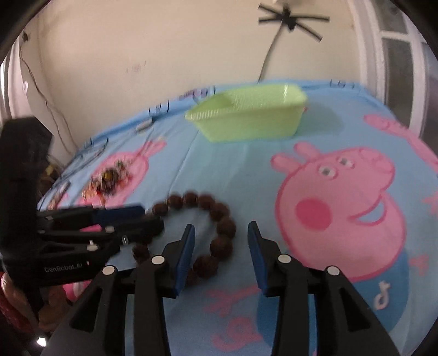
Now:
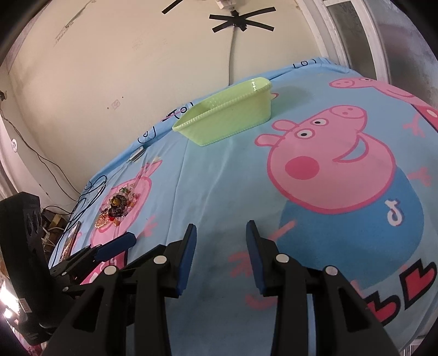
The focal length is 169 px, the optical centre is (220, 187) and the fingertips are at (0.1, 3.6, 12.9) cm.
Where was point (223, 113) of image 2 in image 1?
[247, 116]
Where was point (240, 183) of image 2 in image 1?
[242, 209]
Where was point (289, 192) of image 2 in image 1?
[292, 240]
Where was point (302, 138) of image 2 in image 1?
[323, 176]
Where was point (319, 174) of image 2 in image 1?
[329, 229]
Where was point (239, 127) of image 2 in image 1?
[258, 136]
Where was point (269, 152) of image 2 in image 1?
[283, 181]
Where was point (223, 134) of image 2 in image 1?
[239, 138]
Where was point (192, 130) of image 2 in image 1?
[206, 123]
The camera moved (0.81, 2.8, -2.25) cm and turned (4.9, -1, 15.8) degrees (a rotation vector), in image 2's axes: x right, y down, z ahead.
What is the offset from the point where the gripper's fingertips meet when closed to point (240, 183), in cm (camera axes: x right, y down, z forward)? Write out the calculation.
Same point in image 1: (242, 209)
Lens distortion: small
With the camera's turn undone = (242, 209) rotated by (-4.9, 1, -15.8) degrees = (253, 216)
Shift in y = 216 - 183 = 33 px
Pixels from centre = 216 - 187 = 29 px
Depth = (focal length * move down - pixels from centre * move ahead) / shift = (169 * 2.8 - 29 * (-2.25)) / 33 = (473.2 - (-65.25)) / 33 = 538.45 / 33 = 16.3 cm
Right of the camera = (x - centre x) * depth / focal length = (240 - 220) * 16.3 / 169 = 1.9 cm
Down from the camera = (y - centre y) * depth / focal length = (183 - 187) * 16.3 / 169 = -0.4 cm
Offset = (right, down, depth) - fingertips = (1.9, -0.4, 16.3) - (0.1, 3.6, 12.9) = (1.8, -4.0, 3.4) cm
Would the fingertips close on that exact spot? no
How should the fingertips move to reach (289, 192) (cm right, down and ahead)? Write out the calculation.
Same point in image 1: (292, 240)
Lens distortion: too large to triangulate
Depth: about 13.0 cm
Right of the camera: about 5.6 cm
Down from the camera: about 0.4 cm
Offset = (right, down, depth) - fingertips = (5.6, 0.4, 13.0) - (0.1, 3.6, 12.9) = (5.5, -3.2, 0.1) cm
Would the fingertips close on that exact spot? no
